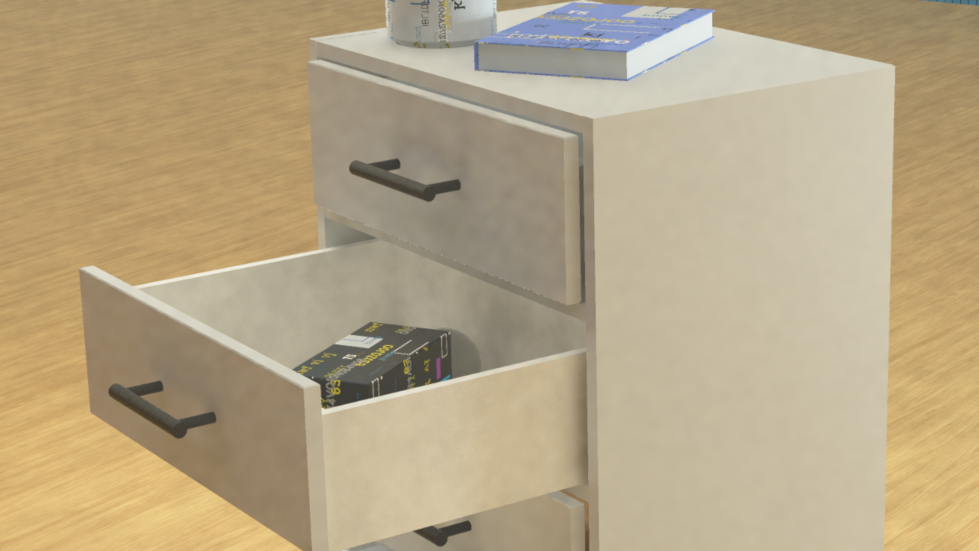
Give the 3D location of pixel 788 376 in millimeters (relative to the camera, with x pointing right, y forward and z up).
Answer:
(213, 1632, -72)

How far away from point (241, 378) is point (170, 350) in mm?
106

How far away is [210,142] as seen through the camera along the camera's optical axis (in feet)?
12.545

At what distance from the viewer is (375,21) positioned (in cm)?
490.1

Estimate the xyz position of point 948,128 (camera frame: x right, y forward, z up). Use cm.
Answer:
(75.6, 378.0, 24.2)

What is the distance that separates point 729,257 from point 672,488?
16.5cm

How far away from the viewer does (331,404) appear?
1533 millimetres

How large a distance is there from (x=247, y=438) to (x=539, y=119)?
288 mm

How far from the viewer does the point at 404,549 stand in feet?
5.835

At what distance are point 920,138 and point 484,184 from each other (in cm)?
224.2

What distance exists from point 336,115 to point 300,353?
0.649ft

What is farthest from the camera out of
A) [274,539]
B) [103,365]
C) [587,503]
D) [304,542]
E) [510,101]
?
[274,539]

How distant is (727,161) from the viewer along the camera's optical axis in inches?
61.26

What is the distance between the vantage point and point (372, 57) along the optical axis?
5.611 ft

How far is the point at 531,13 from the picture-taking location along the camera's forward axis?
6.142ft

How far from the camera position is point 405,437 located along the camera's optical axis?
1.482m

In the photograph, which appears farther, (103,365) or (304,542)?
(103,365)

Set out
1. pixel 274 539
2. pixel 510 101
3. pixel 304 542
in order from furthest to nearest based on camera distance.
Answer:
pixel 274 539, pixel 510 101, pixel 304 542

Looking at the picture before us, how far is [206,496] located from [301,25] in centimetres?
268.2

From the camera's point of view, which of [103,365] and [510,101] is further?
[103,365]

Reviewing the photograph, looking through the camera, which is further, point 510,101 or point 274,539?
point 274,539

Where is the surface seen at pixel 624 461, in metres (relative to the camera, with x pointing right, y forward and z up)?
(0.092, 1.564, -0.127)

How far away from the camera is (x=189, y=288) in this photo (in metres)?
1.747
